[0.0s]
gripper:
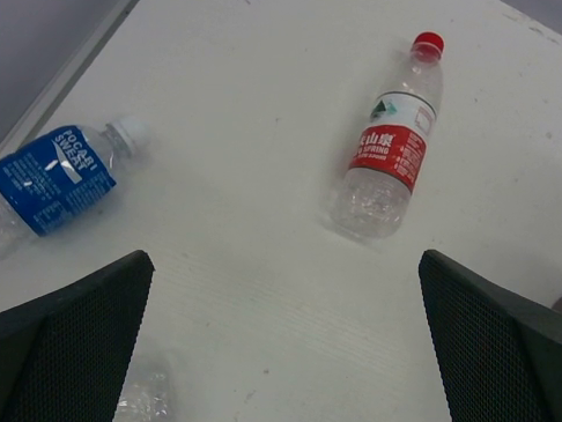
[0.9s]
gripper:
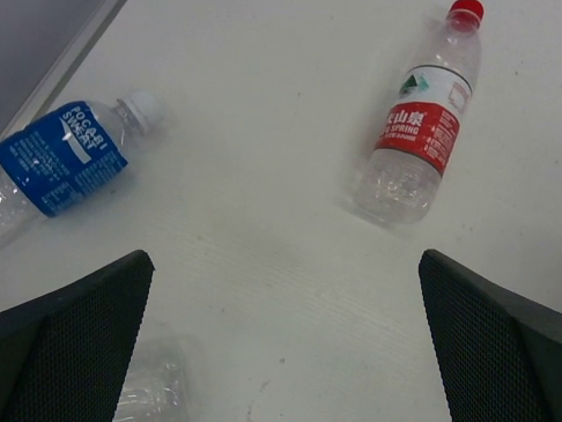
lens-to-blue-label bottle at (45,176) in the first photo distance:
32.9 cm
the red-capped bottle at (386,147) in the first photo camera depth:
39.3 cm
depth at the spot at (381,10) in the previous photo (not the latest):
51.6 cm
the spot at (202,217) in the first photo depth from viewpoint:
40.4 cm
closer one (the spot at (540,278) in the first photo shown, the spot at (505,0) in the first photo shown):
the spot at (540,278) in the first photo shown
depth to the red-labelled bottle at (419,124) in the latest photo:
36.1 cm
